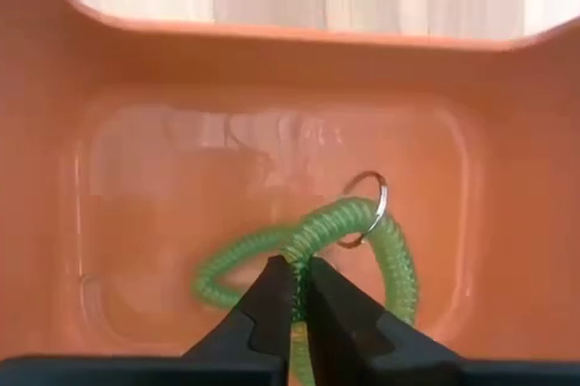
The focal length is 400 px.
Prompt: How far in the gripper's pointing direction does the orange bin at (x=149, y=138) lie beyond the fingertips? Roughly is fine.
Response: Ignoring sideways offset, the orange bin at (x=149, y=138) is ahead of the fingertips along the tool axis by 7 centimetres.

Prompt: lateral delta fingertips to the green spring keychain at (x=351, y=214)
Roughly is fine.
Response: Compared with the fingertips, the green spring keychain at (x=351, y=214) sits off to the side by 2 centimetres to the right.

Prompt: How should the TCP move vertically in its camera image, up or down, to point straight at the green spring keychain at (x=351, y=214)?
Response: For the fingers to point right at the green spring keychain at (x=351, y=214), the wrist-cam view says move up.

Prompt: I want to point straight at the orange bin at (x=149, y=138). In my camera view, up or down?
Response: To point right at the orange bin at (x=149, y=138), the image-frame shift for the gripper is up.

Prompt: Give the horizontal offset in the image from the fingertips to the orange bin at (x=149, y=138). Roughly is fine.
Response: The lateral move that lines the hand up with the orange bin at (x=149, y=138) is 6 centimetres to the left.

